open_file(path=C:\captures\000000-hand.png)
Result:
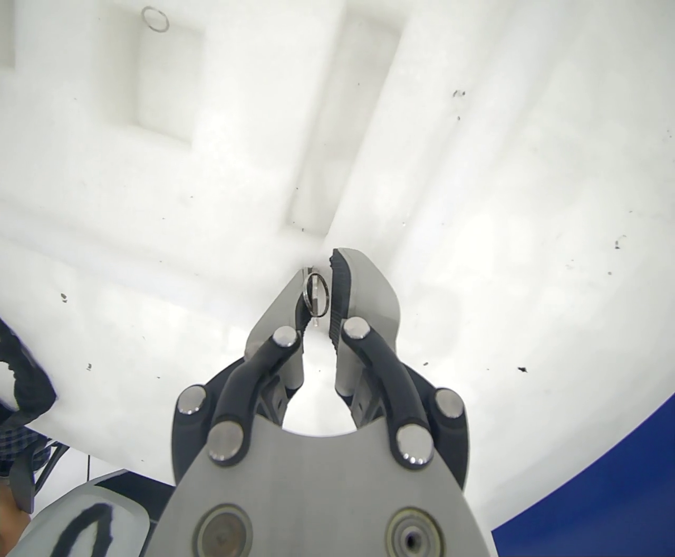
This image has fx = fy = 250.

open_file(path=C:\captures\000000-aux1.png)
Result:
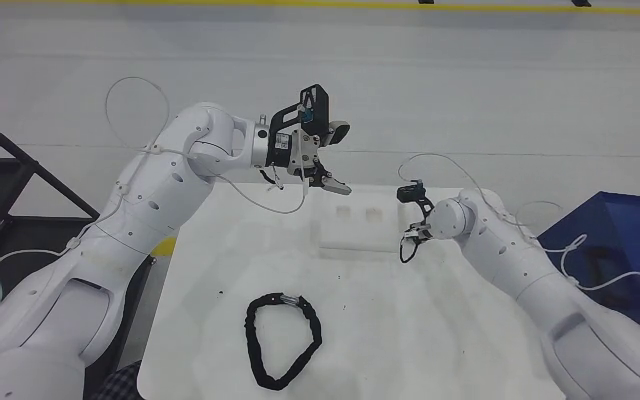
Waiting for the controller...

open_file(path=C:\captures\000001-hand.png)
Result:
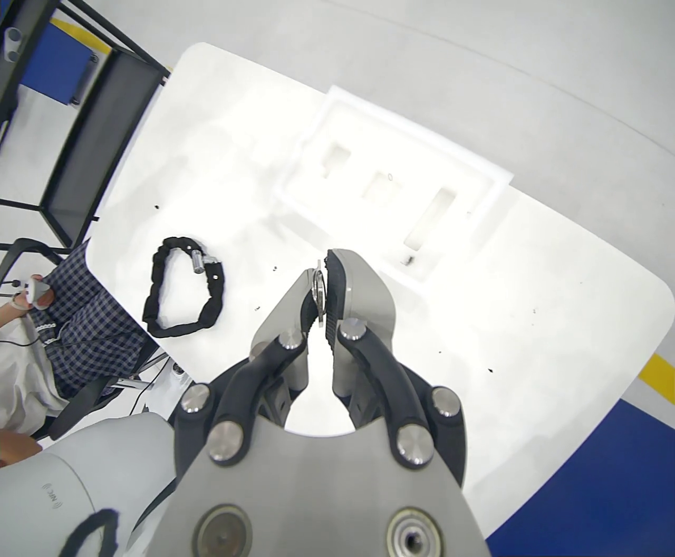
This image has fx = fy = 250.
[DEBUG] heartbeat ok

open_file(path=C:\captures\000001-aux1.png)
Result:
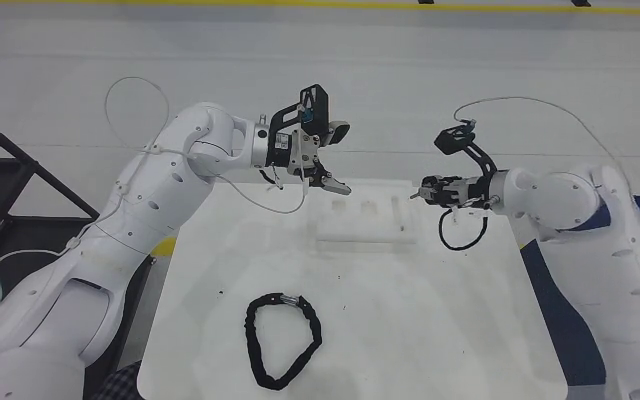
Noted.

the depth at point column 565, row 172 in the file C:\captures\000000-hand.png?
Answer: It's roughly 13.6 cm from the lens.
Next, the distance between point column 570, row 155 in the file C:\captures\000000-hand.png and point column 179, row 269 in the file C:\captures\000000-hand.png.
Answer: Looks like 25.9 cm.
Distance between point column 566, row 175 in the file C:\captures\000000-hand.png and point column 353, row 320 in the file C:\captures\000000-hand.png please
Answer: Estimated: 15.4 cm.
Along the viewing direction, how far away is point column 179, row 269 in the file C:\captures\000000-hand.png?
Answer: I'd estimate 18.2 cm.
